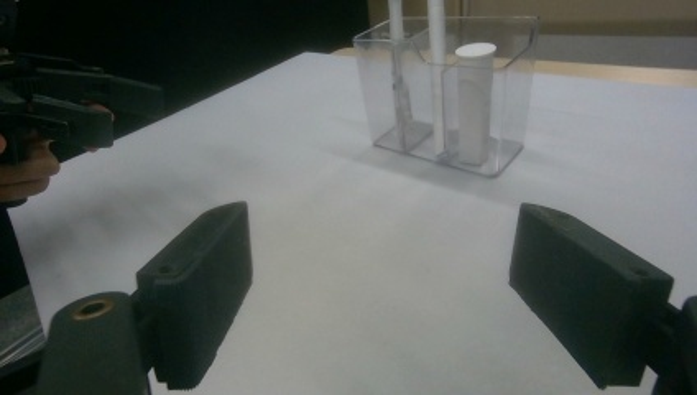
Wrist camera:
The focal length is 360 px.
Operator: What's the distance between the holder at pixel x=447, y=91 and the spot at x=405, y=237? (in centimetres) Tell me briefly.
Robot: Somewhere around 10.9 centimeters.
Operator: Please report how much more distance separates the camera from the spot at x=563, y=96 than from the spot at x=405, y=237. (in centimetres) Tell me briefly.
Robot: I'd say 11.3 centimeters.
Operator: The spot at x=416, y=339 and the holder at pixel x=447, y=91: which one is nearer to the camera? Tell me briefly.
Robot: I'd say the spot at x=416, y=339.
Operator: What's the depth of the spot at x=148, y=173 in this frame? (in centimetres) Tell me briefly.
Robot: About 39.5 centimeters from the camera.
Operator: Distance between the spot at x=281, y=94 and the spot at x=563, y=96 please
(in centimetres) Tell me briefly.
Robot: About 35.1 centimeters apart.
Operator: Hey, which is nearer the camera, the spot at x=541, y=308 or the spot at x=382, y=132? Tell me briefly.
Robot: The spot at x=541, y=308.
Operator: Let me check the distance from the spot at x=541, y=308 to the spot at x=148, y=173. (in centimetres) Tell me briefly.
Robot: Around 41.3 centimeters, point to point.
